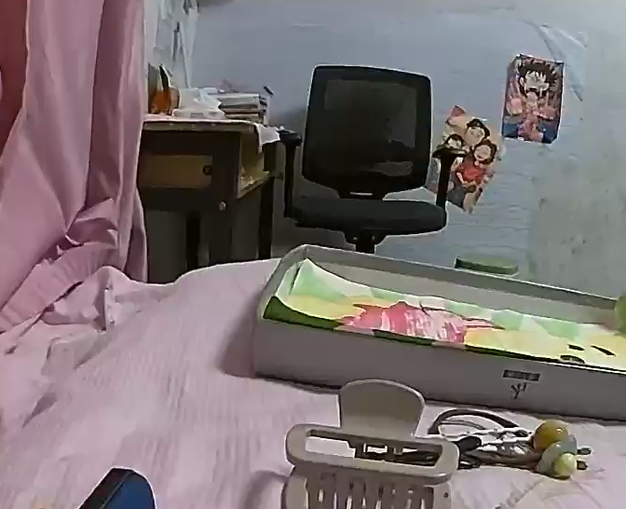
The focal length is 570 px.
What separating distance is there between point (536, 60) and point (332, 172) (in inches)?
39.80

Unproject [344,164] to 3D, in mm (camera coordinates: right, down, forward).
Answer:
(108, -325, 2059)

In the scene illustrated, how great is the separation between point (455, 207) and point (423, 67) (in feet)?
1.948

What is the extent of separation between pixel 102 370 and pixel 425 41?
7.090 feet

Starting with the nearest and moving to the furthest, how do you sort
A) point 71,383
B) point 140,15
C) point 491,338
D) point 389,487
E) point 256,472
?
point 389,487, point 256,472, point 71,383, point 491,338, point 140,15

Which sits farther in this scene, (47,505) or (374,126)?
(374,126)

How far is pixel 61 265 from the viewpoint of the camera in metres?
0.852

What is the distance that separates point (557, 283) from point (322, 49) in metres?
1.414

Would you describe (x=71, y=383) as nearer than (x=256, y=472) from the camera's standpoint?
No

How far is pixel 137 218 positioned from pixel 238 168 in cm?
22.8

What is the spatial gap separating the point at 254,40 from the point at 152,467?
2.195 metres

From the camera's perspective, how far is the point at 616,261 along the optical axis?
2335 mm

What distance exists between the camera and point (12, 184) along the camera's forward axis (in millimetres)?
756

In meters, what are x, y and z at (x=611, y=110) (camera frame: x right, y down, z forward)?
(1.277, -0.662, 2.217)

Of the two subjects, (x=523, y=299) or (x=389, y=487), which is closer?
(x=389, y=487)

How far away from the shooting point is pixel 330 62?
7.252 feet

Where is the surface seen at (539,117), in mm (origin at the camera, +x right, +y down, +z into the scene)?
(932, -592, 2236)

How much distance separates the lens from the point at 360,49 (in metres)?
2.204

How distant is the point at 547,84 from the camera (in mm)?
2211

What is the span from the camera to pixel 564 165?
2267 mm

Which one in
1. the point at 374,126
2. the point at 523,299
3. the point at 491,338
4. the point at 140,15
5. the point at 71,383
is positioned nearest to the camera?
the point at 71,383

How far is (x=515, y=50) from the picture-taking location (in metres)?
2.190

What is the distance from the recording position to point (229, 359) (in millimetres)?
361
